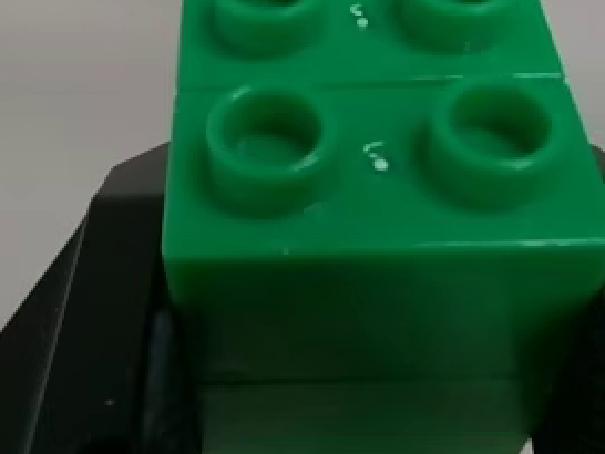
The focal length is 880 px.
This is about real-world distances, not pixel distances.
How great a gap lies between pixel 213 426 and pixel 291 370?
11mm

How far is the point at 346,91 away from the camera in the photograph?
0.072 m

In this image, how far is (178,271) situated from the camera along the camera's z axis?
0.065 metres

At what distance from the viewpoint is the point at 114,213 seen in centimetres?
7.6

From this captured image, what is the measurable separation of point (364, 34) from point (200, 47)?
0.014 meters

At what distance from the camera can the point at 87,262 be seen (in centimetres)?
7.0

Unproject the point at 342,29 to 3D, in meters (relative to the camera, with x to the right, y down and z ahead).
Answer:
(0.004, -0.017, 0.076)

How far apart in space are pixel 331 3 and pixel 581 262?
0.031 metres

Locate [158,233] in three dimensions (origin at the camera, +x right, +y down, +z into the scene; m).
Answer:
(-0.012, 0.000, 0.074)

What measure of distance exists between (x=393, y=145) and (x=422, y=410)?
1.00 inches

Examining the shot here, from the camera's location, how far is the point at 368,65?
0.074 m

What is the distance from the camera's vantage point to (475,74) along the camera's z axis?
74 millimetres

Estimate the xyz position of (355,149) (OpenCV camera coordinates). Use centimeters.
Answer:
(0.4, -0.6, 6.9)

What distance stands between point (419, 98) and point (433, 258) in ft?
0.047

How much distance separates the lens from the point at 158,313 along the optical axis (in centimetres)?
6.7

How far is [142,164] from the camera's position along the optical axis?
0.277ft

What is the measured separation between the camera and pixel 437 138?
0.217 ft
